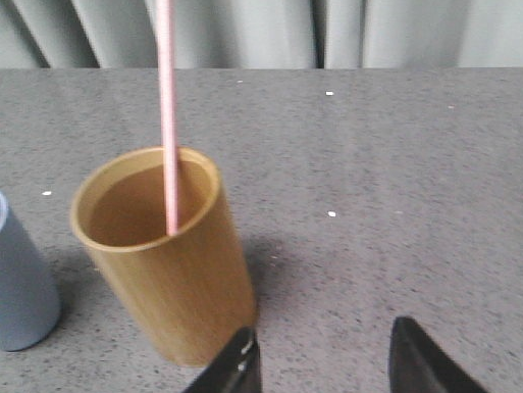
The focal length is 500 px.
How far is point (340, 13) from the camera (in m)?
0.546
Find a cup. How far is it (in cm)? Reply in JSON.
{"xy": [182, 283], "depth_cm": 27.3}
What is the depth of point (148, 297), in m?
0.276
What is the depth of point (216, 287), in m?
0.293
